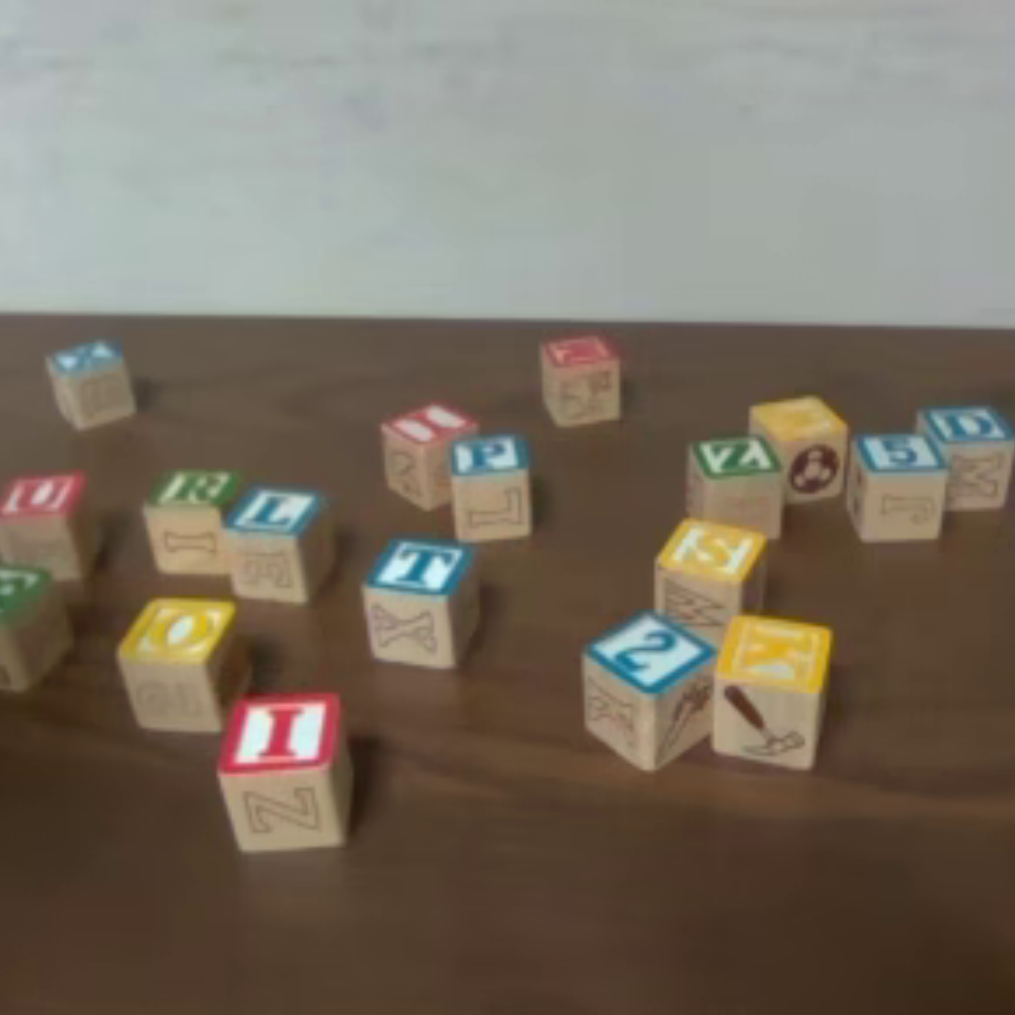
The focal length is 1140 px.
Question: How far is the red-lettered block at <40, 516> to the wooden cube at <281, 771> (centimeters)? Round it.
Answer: 18 cm

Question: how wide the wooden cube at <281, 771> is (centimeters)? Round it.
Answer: 3 cm

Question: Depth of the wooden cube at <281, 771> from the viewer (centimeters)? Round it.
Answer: 30 cm

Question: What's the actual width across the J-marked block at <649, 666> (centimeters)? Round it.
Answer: 4 cm

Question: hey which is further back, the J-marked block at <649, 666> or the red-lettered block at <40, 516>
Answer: The red-lettered block

